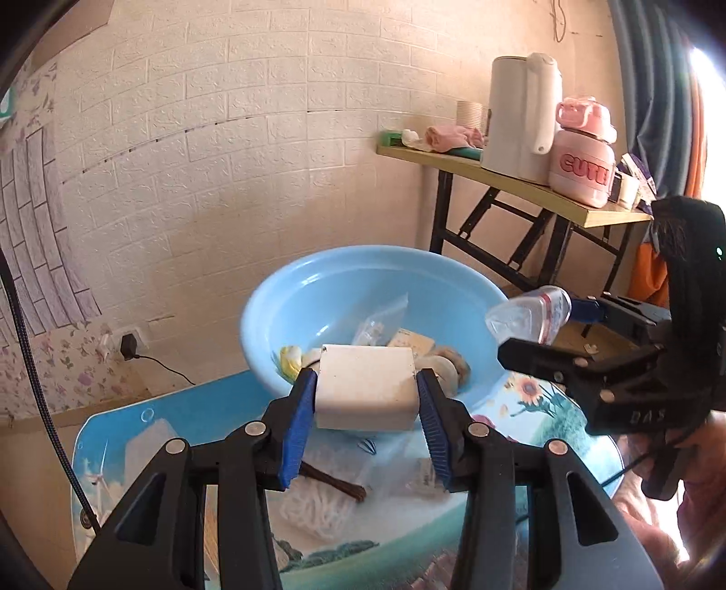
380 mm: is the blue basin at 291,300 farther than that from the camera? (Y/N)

N

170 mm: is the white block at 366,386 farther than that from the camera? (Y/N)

N

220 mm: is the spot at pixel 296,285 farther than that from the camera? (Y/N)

Y

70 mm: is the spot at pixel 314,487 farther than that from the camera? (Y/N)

Y

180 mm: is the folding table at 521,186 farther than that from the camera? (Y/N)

Y

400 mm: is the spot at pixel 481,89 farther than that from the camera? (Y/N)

Y

